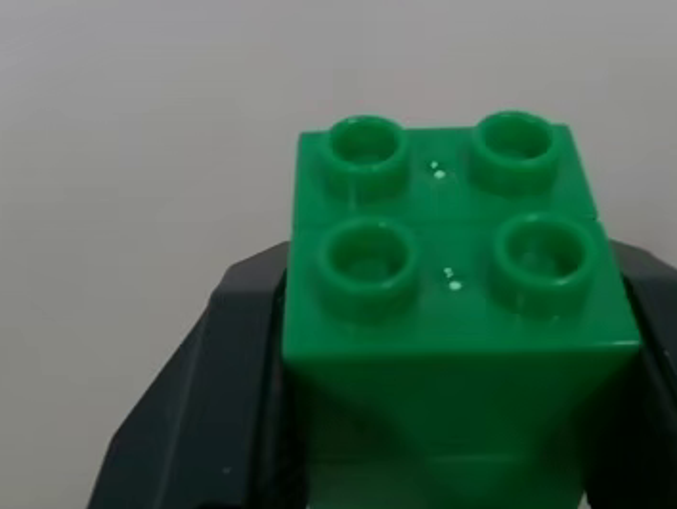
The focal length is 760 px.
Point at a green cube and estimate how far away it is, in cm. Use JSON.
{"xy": [459, 318], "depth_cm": 6.8}
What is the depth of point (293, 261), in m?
0.073
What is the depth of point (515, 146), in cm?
8.2
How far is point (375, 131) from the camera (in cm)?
8.1
